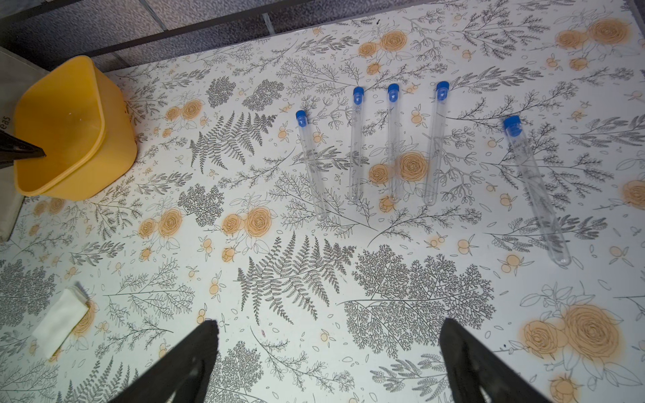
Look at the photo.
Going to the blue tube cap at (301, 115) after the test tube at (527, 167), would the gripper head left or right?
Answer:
left
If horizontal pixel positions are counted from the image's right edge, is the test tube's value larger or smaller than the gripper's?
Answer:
smaller
